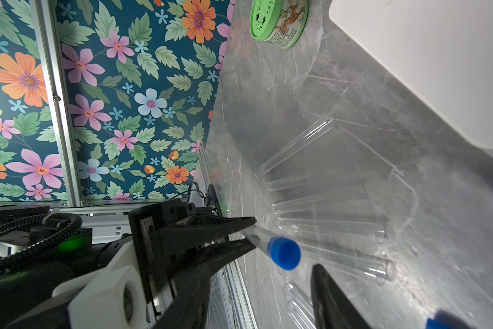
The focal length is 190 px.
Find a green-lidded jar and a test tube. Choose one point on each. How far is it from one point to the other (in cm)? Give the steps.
Green-lidded jar: pixel (278, 17), depth ≈ 23.2 cm
Test tube: pixel (324, 125), depth ≈ 21.6 cm
Gap in the image plane ≈ 13.5 cm
Depth gap = 23.2 − 21.6 = 1.6 cm
Straight-line distance = √(gap in the image plane² + depth gap²) = √(13.5² + 1.6²) = 13.6 cm
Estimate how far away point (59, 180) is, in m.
0.644
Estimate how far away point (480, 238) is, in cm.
11.1
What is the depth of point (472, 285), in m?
0.113
